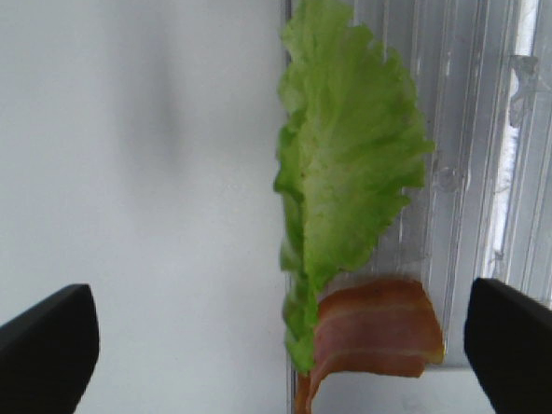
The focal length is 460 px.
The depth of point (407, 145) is 0.180m.
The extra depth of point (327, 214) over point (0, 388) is 0.095m.
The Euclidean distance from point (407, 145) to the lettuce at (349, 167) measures 0.026m.
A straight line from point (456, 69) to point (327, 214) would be 0.076m long.
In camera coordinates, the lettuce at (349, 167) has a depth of 0.175m.
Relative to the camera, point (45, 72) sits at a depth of 0.181m.
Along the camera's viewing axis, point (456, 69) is 0.179m out.
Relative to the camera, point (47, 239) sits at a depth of 0.205m.
